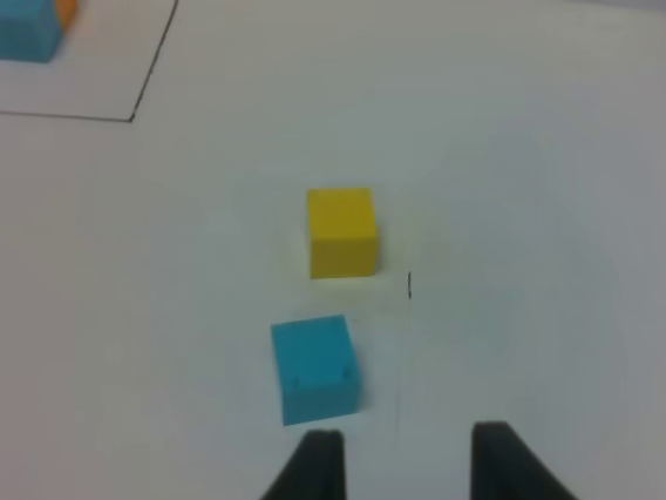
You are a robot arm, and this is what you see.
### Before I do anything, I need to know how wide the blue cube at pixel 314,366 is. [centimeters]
I'd estimate 4 cm.

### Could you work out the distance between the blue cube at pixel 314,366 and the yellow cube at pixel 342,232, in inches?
Around 4 in.

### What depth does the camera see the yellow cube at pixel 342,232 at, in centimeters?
That's 42 cm.

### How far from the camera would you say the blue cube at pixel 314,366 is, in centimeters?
It's about 36 cm away.

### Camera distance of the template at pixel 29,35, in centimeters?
It's 54 cm away.

